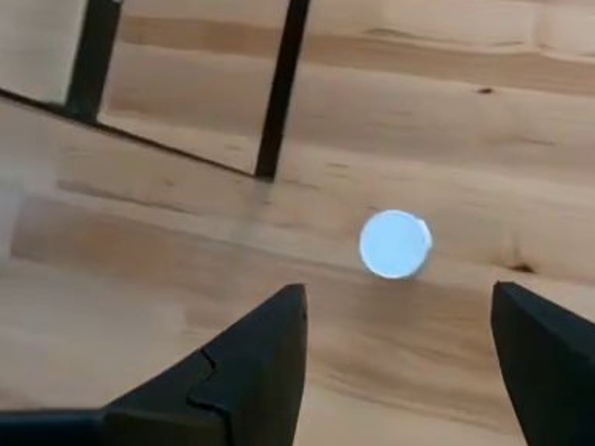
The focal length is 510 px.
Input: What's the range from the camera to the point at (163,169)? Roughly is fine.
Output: 29 cm
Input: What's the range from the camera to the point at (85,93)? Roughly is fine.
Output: 14 cm
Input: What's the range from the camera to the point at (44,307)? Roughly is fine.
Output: 31 cm
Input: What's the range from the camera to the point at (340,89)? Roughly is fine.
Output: 27 cm
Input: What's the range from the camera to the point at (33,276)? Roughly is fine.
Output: 31 cm
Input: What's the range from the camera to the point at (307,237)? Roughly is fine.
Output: 27 cm
